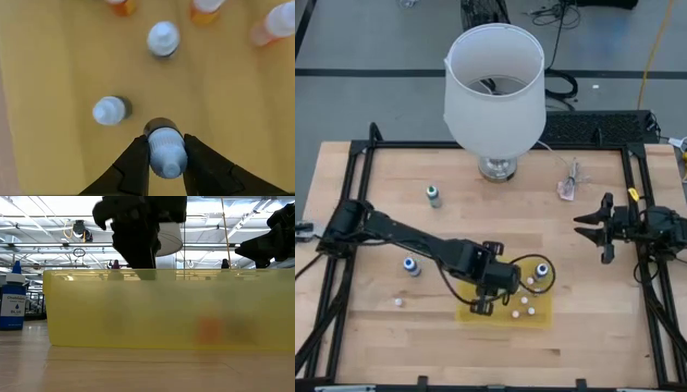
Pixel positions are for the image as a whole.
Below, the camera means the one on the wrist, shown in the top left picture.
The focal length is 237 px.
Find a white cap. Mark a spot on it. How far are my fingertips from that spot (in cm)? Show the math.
Where the fingertips would meet: pixel (162, 142), depth ≈ 11.0 cm
White cap: pixel (162, 39), depth ≈ 13.1 cm
Ahead = object depth - fingertip depth = 13.1 - 11.0 = 2.1 cm
Right of the fingertips ≈ 0.2 cm
Down from the fingertips ≈ -5.4 cm
Distance = √(ahead² + right² + down²) = √(2.1² + 0.2² + (-5.4)²) = 5.8 cm
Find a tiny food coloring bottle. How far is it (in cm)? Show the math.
Position in the image: (165, 149)
Edge pixels: (150, 150), (183, 144)
Apparent size = √((183 - 150)² + (150 - 144)²) = 34 px
True size ≈ 1.3 cm
Distance = focal length × true size / apparent size = 237 × 1.3 / 34 = 9.1 cm
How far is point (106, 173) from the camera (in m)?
0.071
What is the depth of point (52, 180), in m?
0.185
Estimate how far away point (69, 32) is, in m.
0.178
